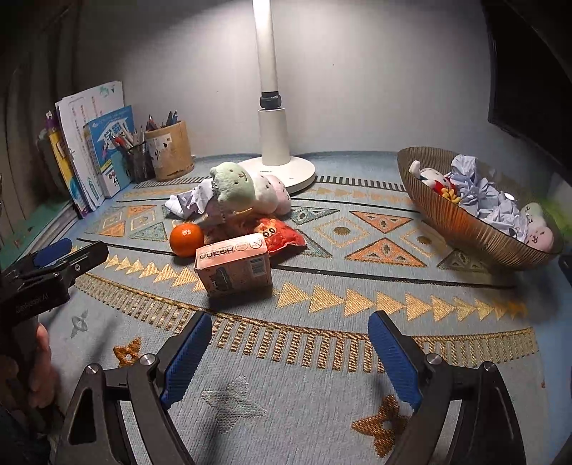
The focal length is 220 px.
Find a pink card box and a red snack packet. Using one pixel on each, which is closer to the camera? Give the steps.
Pink card box: pixel (233, 264), depth ≈ 16.2 cm
Red snack packet: pixel (282, 236), depth ≈ 21.2 cm
Depths: 16.2 < 21.2
Answer: pink card box
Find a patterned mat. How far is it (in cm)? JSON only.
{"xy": [322, 422], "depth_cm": 10.5}
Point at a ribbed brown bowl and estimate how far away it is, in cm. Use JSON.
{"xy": [461, 222], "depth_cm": 15.0}
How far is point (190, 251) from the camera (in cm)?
21.5
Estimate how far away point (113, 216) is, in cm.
33.0
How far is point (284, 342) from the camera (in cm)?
15.1
